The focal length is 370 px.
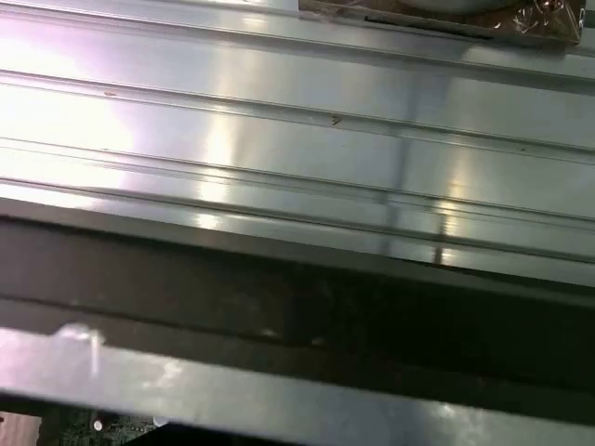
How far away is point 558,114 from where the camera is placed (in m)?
0.212

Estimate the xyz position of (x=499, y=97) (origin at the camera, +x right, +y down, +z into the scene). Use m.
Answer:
(0.119, -0.077, 0.213)

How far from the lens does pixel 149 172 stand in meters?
0.226

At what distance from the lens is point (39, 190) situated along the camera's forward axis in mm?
225

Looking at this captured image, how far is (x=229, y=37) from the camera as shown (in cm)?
21.8

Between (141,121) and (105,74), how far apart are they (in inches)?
1.38

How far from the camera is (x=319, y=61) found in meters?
0.218

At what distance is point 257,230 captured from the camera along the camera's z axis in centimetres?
22.5

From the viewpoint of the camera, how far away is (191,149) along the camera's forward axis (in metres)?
0.224

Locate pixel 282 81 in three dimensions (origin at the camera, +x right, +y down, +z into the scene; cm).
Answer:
(-0.8, -8.8, 21.9)

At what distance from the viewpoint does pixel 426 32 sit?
0.705ft

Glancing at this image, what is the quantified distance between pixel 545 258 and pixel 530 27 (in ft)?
0.440

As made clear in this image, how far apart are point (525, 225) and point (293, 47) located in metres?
0.175

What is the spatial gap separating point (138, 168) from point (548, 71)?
0.820ft

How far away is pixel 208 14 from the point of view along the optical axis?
21.8 centimetres

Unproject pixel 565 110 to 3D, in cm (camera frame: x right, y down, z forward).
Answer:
(15.7, -6.9, 21.1)

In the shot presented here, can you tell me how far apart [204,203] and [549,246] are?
0.211m

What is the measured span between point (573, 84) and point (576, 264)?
4.18 inches
